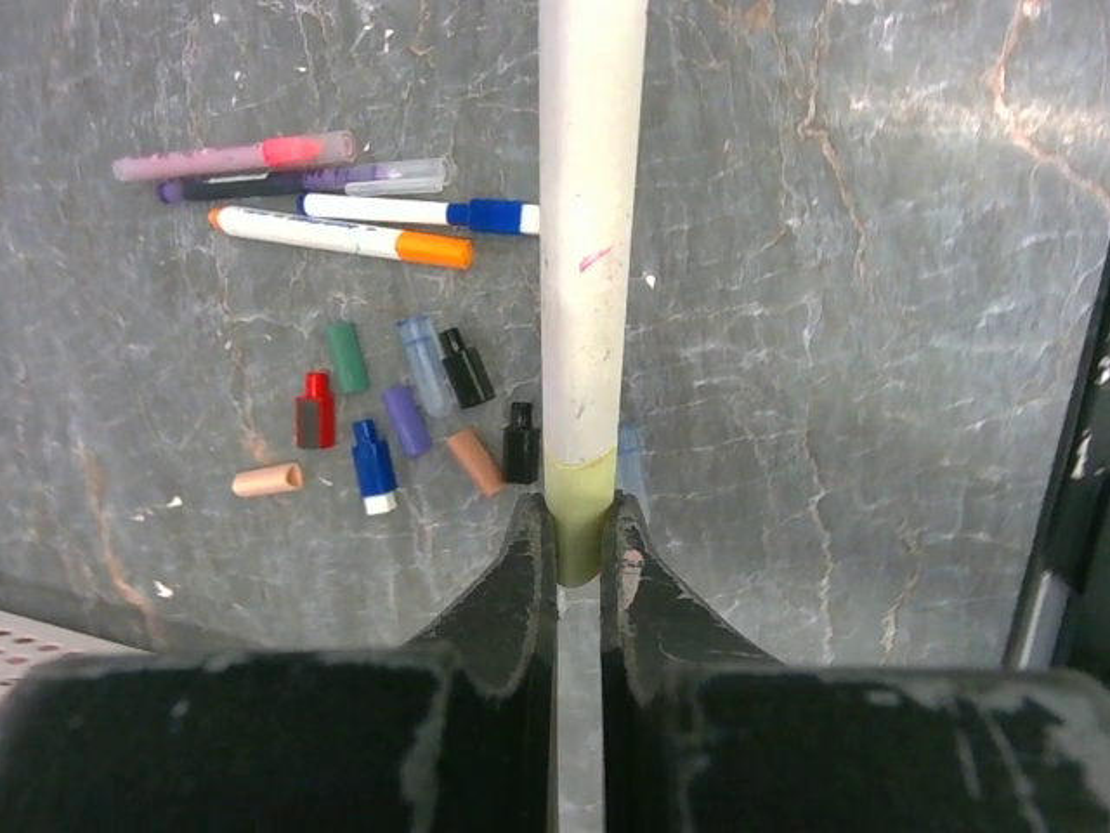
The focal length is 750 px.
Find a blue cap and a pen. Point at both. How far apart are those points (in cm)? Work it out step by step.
Blue cap: at (370, 450), depth ≈ 32.6 cm
Pen: at (288, 151), depth ≈ 31.7 cm
Gap across the image ≈ 13.2 cm
Depth gap = 32.6 - 31.7 = 0.9 cm
Total distance = √(gap across the image² + depth gap²) = √(13.2² + 0.9²) = 13.2 cm
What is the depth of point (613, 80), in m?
0.089
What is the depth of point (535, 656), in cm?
7.6
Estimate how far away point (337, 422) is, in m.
0.340
